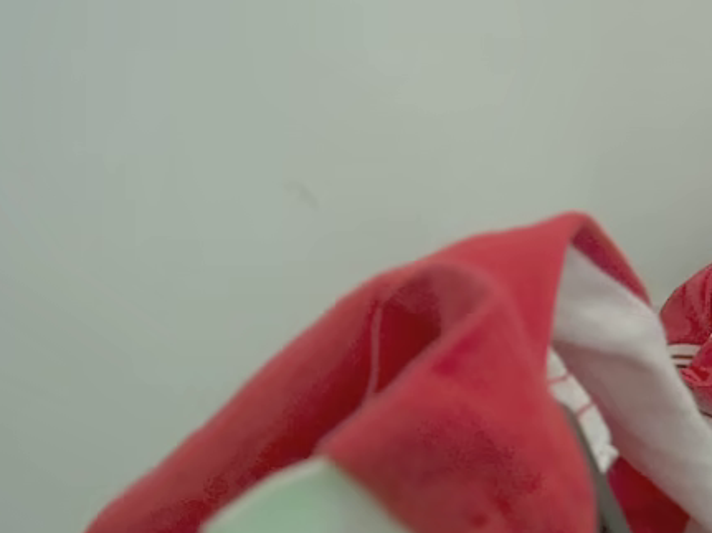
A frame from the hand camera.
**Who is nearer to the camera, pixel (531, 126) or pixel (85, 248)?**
Pixel (85, 248) is the nearer one.

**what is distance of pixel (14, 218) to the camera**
Maybe 60.2 cm.

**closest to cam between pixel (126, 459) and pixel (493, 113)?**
Looks like pixel (126, 459).

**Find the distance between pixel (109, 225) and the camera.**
Estimated at 64.2 cm.

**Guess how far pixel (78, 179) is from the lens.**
Approximately 61.9 cm.

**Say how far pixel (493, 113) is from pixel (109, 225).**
Around 39.4 cm.

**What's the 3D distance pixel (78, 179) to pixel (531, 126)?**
roughly 46.5 cm

